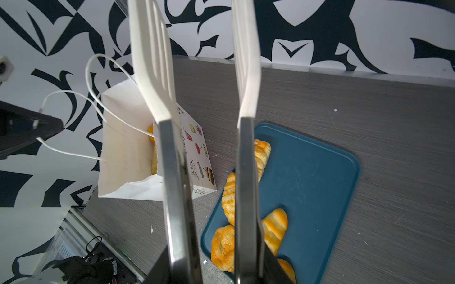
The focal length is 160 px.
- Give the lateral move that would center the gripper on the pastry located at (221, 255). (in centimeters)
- right 1.4 cm
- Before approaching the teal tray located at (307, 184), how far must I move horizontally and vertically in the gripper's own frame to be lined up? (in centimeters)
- right 22.7 cm / down 17.5 cm
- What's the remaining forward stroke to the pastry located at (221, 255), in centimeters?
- 15.7 cm
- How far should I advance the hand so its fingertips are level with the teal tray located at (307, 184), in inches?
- 9.6 in
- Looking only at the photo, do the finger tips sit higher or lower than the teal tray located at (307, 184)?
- lower
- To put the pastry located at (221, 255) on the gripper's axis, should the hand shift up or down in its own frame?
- down
